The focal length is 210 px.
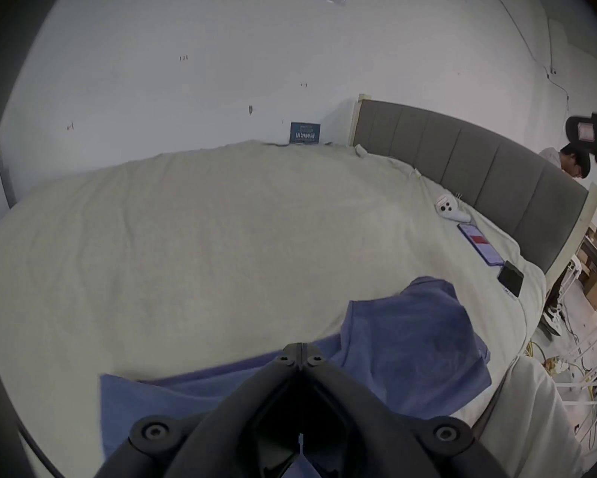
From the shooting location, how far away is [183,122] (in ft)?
2.73

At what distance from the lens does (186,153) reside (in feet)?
2.57

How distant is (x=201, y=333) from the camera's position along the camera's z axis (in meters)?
0.20

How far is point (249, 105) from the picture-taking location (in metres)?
0.92

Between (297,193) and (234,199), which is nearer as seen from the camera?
(234,199)

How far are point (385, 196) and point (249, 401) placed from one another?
57.1 cm

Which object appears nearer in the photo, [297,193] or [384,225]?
[384,225]

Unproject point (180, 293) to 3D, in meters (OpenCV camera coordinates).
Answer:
(-0.152, 0.068, 0.238)

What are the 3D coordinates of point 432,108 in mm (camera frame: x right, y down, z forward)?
(1045, -1053, 1260)

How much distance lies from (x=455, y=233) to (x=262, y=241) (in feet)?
1.58

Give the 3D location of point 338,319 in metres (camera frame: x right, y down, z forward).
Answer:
(0.048, 0.097, 0.243)

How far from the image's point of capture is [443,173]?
0.63 meters

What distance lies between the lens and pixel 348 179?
616mm

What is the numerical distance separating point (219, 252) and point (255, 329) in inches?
5.54

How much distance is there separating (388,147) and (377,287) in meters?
0.82

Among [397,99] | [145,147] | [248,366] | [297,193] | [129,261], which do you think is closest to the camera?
[248,366]

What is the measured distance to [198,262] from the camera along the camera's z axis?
28.5 cm

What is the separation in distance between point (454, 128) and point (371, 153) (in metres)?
0.47

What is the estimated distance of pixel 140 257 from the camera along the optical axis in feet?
0.89

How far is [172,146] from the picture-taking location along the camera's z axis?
87.3 centimetres

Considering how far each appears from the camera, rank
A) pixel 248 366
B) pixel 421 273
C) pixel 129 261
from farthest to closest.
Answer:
1. pixel 421 273
2. pixel 129 261
3. pixel 248 366

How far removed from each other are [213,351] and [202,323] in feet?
0.12

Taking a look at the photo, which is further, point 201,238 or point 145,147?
point 145,147
